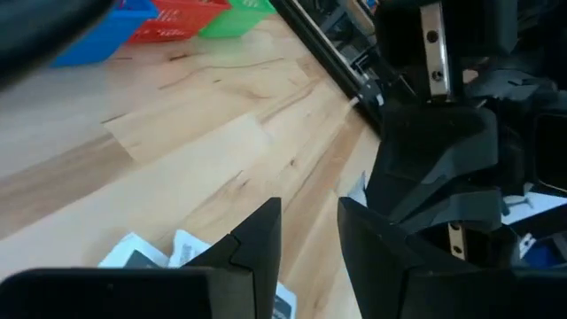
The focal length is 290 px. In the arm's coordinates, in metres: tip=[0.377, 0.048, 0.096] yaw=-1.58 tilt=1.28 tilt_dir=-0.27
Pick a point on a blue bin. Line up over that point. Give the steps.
Blue bin: at (99, 43)
Spot straight below the gripper: (185, 300)
Gap right in the picture ≈ -0.114 m
Gap up in the picture ≈ 0.122 m
Picture right, in the arm's axes = (cos(yaw), sin(yaw)) = (cos(-1.58), sin(-1.58)) = (-0.009, -1.000)
Picture up, in the arm's axes = (-sin(yaw), cos(yaw)) = (1.000, -0.009)
Move = gap right × picture right + gap up × picture up = -0.114 × (-0.009, -1.000) + 0.122 × (1.000, -0.009) = (0.123, 0.113) m
Goal = tip + move = (0.377, 0.048) + (0.123, 0.113) = (0.500, 0.161) m
Length of the move = √(0.123² + 0.113²) = 0.167 m
Lined up to begin with (within 0.02 m)? 0.167 ≥ 0.02, so no
